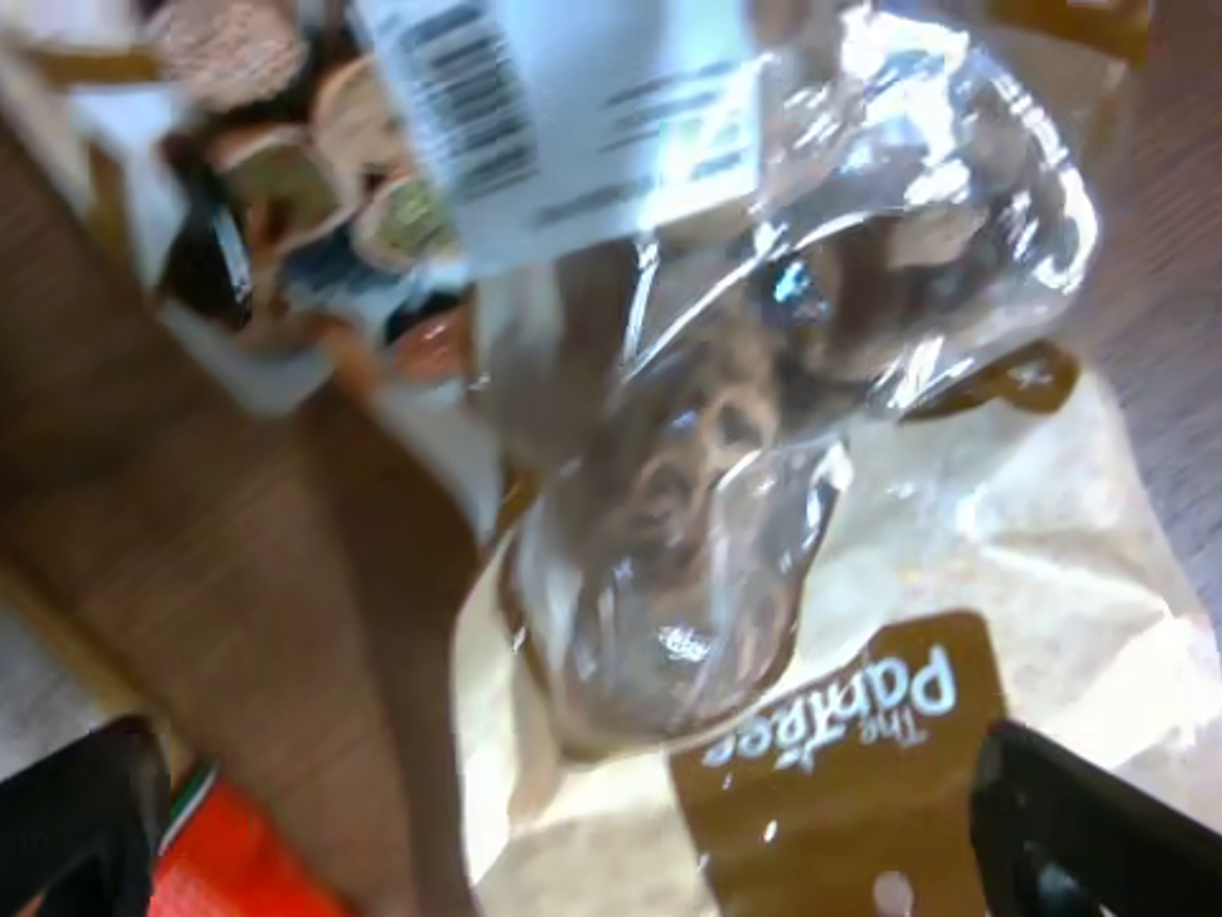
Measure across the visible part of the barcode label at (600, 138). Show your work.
Physical span ≈ 4.8 cm
Endpoints: (413, 138), (765, 138)
Apparent span = 765 - 413 = 352 px
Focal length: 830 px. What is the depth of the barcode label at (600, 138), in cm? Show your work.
Depth = focal length × physical span / apparent span = 830 × 4.8 / 352 = 11.3 cm
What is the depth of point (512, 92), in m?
0.109
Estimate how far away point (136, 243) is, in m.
0.128
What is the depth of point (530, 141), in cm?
11.1
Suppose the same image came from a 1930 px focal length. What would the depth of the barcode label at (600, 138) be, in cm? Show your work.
Depth = focal length × physical span / apparent span = 1930 × 4.8 / 352 = 26.3 cm
